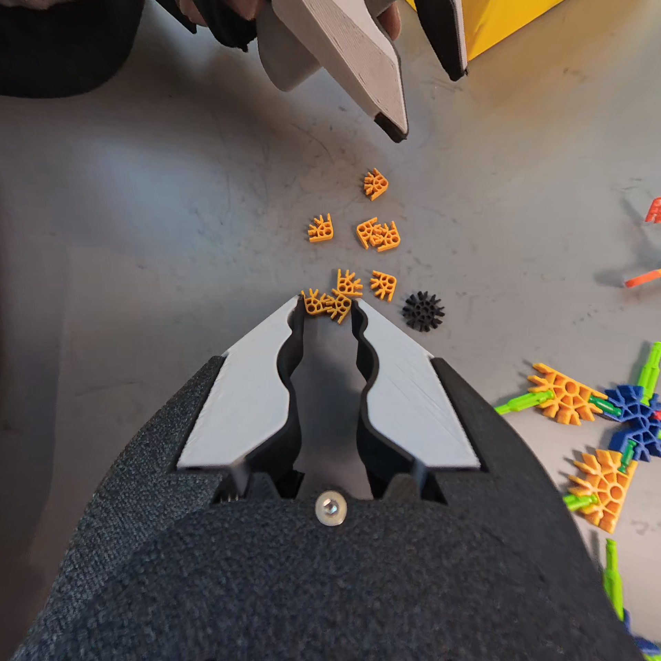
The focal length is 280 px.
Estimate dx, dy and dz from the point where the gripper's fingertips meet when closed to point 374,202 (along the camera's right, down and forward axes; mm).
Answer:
(27, -64, 16)

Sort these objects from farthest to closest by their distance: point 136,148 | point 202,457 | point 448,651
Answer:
point 136,148, point 202,457, point 448,651

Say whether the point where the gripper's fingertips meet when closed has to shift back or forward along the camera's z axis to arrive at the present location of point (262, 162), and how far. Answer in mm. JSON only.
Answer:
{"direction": "forward", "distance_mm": 19}

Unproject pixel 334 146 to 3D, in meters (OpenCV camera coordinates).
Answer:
(0.002, -0.116, 0.175)

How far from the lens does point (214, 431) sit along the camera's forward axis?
7.0 cm

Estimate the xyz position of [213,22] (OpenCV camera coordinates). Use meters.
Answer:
(-0.049, -0.129, 0.116)

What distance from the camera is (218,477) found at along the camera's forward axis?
0.198 ft

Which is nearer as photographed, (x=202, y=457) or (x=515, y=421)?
(x=202, y=457)

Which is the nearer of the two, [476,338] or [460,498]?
[460,498]

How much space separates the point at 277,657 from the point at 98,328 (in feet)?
0.568

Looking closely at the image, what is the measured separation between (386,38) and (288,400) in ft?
0.431

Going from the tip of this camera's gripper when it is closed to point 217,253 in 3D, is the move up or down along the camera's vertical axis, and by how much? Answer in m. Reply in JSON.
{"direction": "up", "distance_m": 0.031}

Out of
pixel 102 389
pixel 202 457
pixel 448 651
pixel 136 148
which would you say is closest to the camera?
pixel 448 651

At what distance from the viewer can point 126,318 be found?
0.154m

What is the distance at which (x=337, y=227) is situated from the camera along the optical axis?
166 mm

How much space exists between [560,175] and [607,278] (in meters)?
0.070

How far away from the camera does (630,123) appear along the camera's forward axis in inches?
7.14

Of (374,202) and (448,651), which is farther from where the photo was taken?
(374,202)

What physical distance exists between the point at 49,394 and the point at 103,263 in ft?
0.247

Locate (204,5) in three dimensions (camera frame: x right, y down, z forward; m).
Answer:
(-0.051, -0.131, 0.111)

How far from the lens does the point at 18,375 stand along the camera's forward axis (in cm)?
14.7

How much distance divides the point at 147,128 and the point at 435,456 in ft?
0.775

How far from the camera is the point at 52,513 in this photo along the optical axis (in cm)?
13.7

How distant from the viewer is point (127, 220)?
164 millimetres

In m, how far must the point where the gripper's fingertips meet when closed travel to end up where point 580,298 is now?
0.145

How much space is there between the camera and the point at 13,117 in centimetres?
17.3

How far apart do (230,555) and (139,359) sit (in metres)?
0.138
